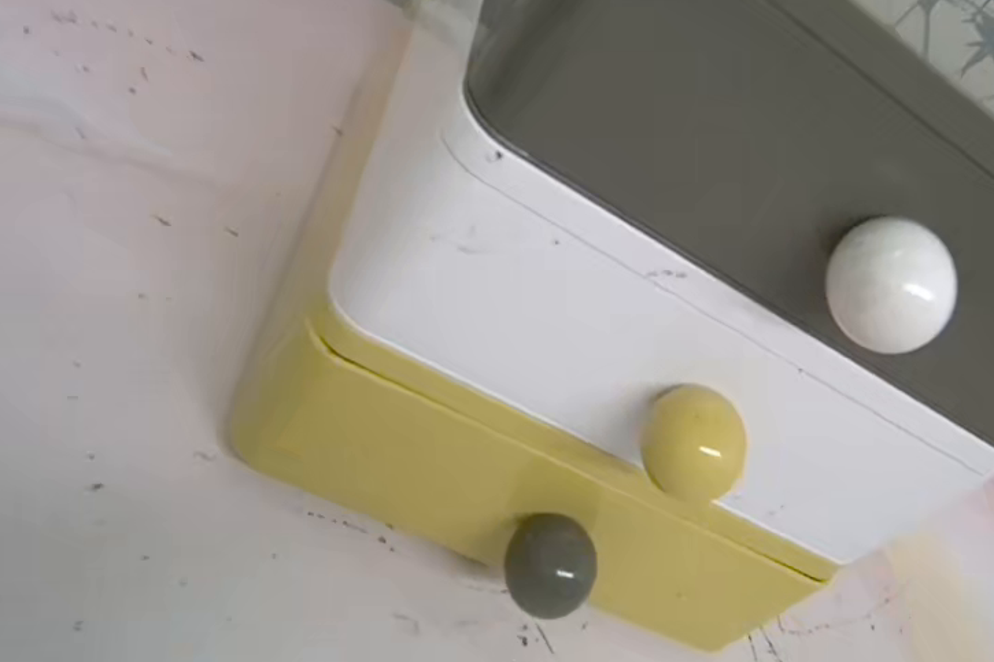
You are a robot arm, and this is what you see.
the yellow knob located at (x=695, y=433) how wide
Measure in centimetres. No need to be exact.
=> 3cm or so.
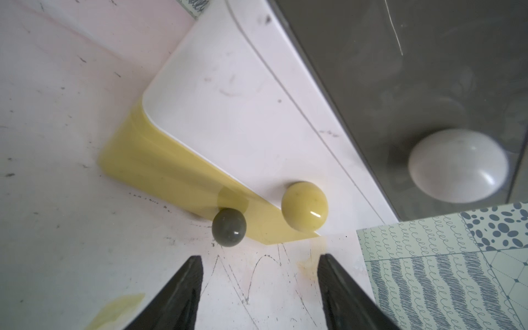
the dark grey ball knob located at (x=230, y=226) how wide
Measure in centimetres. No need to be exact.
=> 3cm or so.
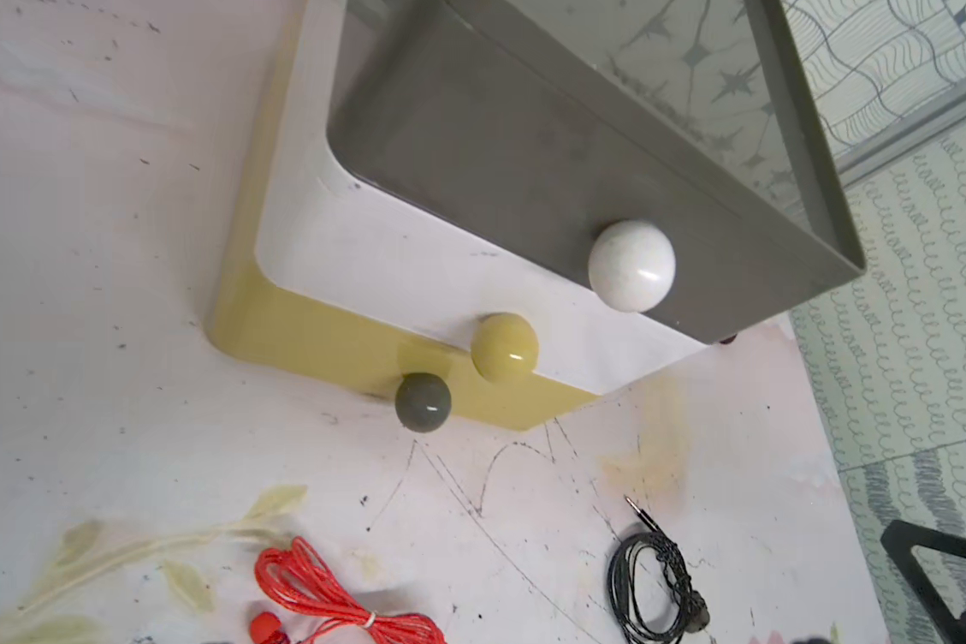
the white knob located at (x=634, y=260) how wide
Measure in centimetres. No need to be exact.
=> 3cm or so.
